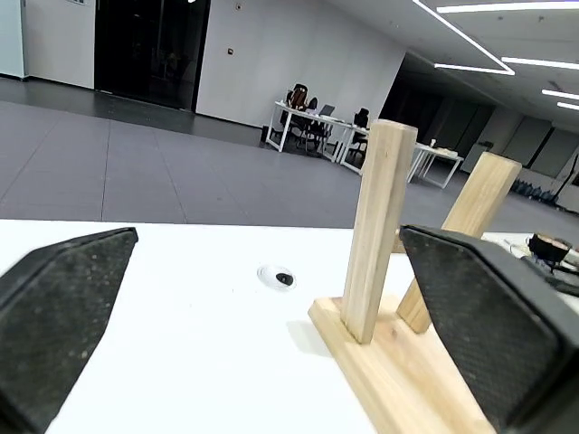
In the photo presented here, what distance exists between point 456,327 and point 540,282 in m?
0.021

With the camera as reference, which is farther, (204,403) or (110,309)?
(204,403)

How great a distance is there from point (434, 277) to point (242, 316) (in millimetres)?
269

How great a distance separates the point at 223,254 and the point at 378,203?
25.0 centimetres

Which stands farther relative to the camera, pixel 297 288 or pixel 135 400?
pixel 297 288

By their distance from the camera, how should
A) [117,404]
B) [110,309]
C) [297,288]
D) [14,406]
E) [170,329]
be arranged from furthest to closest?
[297,288], [170,329], [117,404], [110,309], [14,406]

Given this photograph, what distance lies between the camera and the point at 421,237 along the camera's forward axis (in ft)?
0.273

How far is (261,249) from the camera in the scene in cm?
45.8

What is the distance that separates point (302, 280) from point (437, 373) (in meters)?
0.197

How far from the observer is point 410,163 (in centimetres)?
22.7

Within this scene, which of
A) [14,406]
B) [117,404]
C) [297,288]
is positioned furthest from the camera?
[297,288]

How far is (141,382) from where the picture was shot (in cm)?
21.9

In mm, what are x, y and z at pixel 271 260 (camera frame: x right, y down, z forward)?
(-23, 54, 432)

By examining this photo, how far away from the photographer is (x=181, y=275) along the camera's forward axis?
344 mm

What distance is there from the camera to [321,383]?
0.874 feet

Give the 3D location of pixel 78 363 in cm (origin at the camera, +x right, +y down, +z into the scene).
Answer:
(-5.1, 3.4, 6.7)

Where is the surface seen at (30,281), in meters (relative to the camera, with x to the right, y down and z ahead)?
(-0.050, 0.011, 0.053)

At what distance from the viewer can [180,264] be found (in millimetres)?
361

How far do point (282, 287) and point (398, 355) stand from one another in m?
0.163

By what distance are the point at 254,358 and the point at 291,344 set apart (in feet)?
0.153

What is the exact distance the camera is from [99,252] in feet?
0.248

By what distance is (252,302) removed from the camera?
0.339m

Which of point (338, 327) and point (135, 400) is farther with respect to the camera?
point (338, 327)
